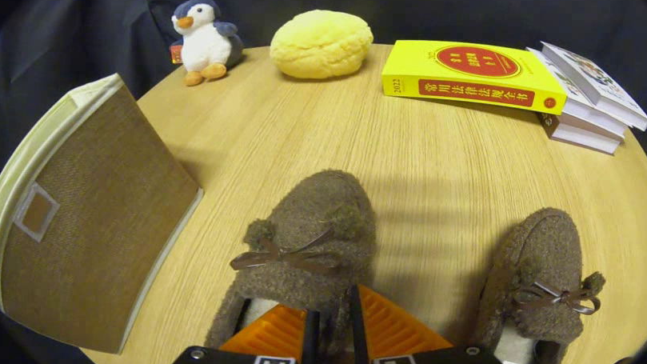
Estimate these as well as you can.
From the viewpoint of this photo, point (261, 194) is 27.1 centimeters away.
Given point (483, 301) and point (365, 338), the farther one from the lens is point (483, 301).
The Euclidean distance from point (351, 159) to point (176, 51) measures 51.1 centimeters.
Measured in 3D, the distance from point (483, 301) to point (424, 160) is 17.9 centimeters.
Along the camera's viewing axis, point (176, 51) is 45.7 centimeters out.
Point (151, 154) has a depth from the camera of 19.9 centimeters.
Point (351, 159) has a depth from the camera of 28.5 centimeters.
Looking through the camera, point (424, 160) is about 27.0 centimeters away.
